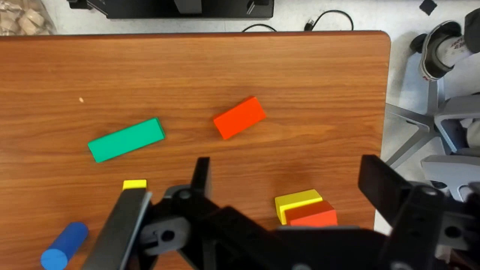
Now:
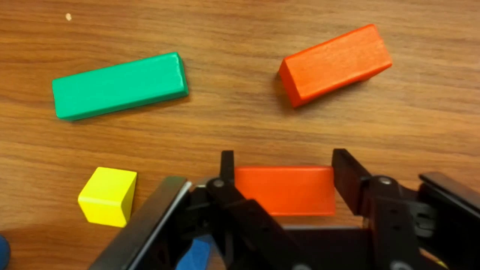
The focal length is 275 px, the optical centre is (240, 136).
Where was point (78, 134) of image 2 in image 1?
[108, 166]
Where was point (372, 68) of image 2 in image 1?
[257, 120]
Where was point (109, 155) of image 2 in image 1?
[128, 173]
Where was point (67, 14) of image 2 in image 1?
[80, 98]
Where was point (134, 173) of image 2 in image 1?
[144, 180]
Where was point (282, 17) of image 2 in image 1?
[210, 85]
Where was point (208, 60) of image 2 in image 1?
[172, 115]
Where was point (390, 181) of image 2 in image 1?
on the gripper
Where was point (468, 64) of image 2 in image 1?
[309, 100]
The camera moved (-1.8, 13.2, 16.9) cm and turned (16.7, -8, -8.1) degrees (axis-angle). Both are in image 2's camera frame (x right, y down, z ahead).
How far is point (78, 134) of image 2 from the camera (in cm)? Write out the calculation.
In image 1: (108, 166)
Lens distortion: small
With the camera's turn undone = (108, 166) rotated by (-16.7, 8, 8.1) degrees = (137, 231)
Parallax in y = 231 - 134 = 97 px
Pixels from centre = 231 - 136 = 95 px
Depth = (focal length × move down - pixels from centre × move ahead) / parallax = (275 × 13.2 - 95 × 16.9) / 97 = (3630 - 1605.5) / 97 = 2024.5 / 97 = 20.9 cm
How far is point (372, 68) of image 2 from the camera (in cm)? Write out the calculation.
In image 1: (257, 120)
Lens distortion: small
With the camera's turn undone = (257, 120) rotated by (-16.7, 8, 8.1) degrees = (294, 207)
Parallax in y = 207 - 68 = 139 px
Pixels from centre = 207 - 136 = 71 px
Depth = (focal length × move down - pixels from centre × move ahead) / parallax = (275 × 13.2 - 71 × 16.9) / 139 = (3630 - 1199.9) / 139 = 2430.1 / 139 = 17.5 cm
